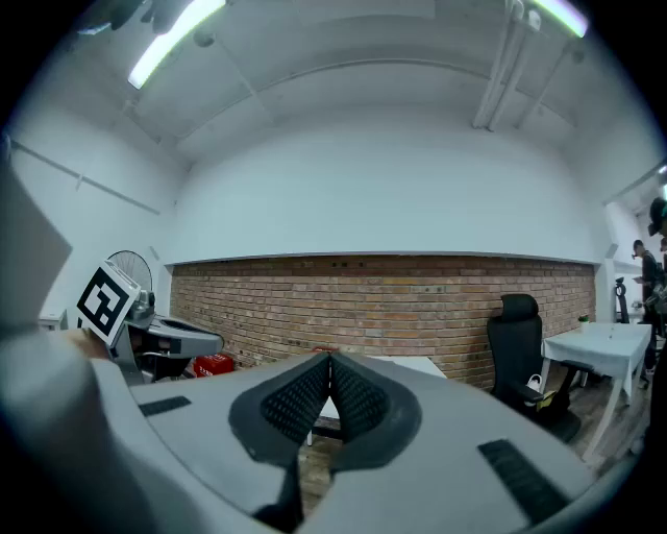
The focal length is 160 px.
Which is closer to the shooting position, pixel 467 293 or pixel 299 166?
pixel 467 293

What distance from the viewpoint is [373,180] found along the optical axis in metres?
0.972

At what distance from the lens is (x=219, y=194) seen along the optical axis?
129.0cm

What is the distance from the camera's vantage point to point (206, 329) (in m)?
1.230

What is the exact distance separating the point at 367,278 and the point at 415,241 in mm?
380

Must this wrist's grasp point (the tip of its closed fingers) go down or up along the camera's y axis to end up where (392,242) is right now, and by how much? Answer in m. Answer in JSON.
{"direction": "up", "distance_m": 0.210}

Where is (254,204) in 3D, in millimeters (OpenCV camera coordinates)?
(-655, -524, 1152)

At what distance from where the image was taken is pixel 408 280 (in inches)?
37.79

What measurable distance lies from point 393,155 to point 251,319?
1.663 metres

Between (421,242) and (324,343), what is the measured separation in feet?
2.924

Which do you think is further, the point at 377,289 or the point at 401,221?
the point at 377,289

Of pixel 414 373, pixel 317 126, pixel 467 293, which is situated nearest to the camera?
pixel 414 373

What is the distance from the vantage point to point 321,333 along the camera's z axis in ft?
3.340

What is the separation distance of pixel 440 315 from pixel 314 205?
1.106 meters

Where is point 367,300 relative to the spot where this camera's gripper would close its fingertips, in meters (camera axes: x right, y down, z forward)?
(0.216, 0.153, 0.888)

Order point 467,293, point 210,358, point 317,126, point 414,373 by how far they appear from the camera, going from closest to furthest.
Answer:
point 414,373, point 467,293, point 210,358, point 317,126

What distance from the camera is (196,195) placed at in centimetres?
141.7

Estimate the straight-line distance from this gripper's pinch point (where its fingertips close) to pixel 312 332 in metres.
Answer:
1.012

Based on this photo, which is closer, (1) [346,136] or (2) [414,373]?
(2) [414,373]

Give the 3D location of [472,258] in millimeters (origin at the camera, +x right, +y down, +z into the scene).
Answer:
(947, -76, 879)

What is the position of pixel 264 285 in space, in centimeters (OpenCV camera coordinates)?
(-55.6, 12.7, 116.9)

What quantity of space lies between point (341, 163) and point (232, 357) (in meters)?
1.819

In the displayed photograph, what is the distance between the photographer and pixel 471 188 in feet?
2.698

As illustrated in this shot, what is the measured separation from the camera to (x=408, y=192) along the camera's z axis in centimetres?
91.3

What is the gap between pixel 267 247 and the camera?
1.066 meters

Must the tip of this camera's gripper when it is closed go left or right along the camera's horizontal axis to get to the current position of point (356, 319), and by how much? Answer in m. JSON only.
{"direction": "right", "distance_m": 0.149}

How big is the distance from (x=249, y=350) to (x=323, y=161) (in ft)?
5.311
